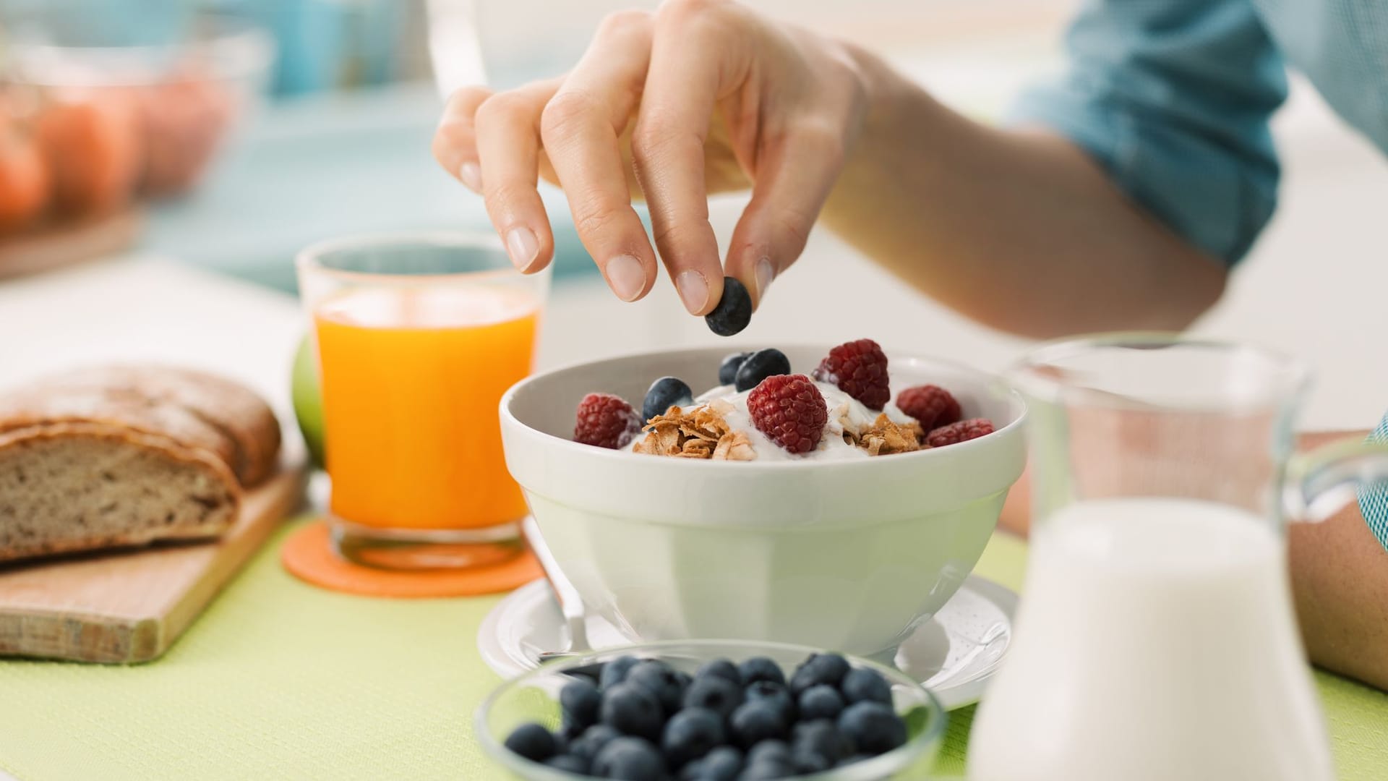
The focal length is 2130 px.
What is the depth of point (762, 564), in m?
0.587
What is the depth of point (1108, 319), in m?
1.050
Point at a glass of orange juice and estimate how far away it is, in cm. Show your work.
Location: (419, 393)
Edges: (414, 235), (428, 566)
Size in the image = sqrt((428 - 414)^2 + (566 - 235)^2) = 331 px
Physical size ≈ 11.8 cm
Distance = focal length * physical size / size in the image = 2130 * 11.8 / 331 = 75.9 cm
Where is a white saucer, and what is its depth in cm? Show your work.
Location: (923, 655)
Edges: (478, 630), (1010, 642)
Size in the image = sqrt((1010 - 478)^2 + (642 - 630)^2) = 532 px
Physical size ≈ 16.1 cm
Distance = focal length * physical size / size in the image = 2130 * 16.1 / 532 = 64.5 cm
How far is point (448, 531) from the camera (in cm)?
75.9
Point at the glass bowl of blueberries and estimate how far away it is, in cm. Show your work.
Location: (711, 716)
Edges: (478, 716), (944, 716)
Size in the image = 944 - 478 = 466 px
Physical size ≈ 11.2 cm
Distance = focal length * physical size / size in the image = 2130 * 11.2 / 466 = 51.2 cm
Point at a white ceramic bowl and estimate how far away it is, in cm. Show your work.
Location: (760, 513)
Edges: (526, 497), (992, 526)
Size in the image = sqrt((992 - 526)^2 + (526 - 497)^2) = 467 px
Physical size ≈ 13.1 cm
Distance = focal length * physical size / size in the image = 2130 * 13.1 / 467 = 59.7 cm
